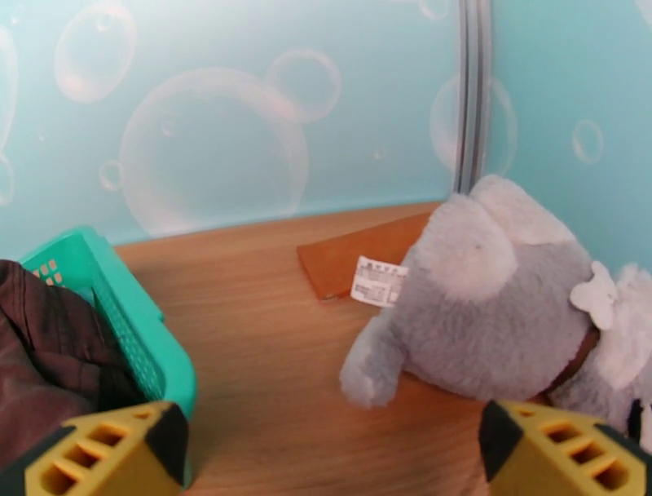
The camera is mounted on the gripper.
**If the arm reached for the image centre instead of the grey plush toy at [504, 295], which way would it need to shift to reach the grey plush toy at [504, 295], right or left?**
Right.

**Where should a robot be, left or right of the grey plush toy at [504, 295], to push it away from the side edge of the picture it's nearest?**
Right.

